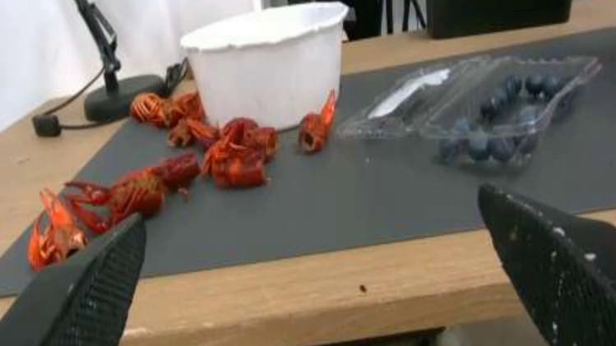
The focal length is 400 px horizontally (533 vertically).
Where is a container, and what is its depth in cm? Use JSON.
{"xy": [266, 67], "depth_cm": 45.5}
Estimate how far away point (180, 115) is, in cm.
58.4
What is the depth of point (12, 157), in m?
0.623
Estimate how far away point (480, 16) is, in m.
0.712
